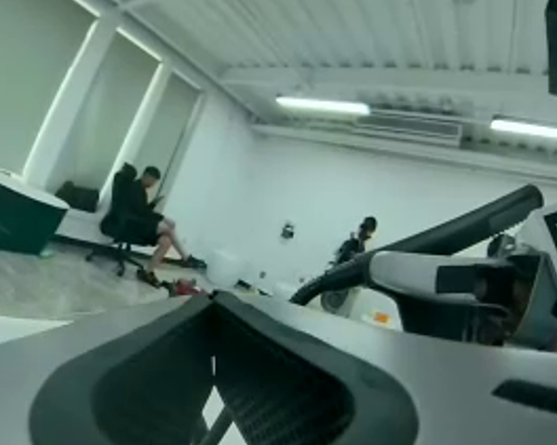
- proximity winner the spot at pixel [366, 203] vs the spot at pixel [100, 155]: the spot at pixel [100, 155]
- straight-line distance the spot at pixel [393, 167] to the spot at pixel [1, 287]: 4.5 metres
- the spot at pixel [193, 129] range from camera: 4.2 metres
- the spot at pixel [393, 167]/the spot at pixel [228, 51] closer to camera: the spot at pixel [228, 51]
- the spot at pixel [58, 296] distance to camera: 2.1 metres
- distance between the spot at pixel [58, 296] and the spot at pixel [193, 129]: 2.9 metres
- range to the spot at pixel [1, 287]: 1.7 metres
